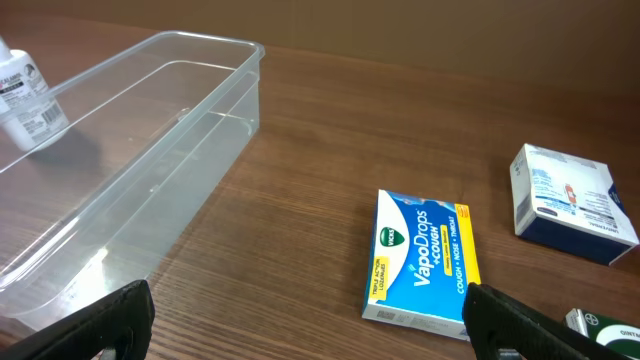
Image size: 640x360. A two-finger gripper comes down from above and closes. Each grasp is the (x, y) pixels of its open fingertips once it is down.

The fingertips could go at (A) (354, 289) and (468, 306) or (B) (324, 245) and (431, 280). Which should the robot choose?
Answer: A

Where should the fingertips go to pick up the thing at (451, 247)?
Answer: [[362, 259], [475, 290]]

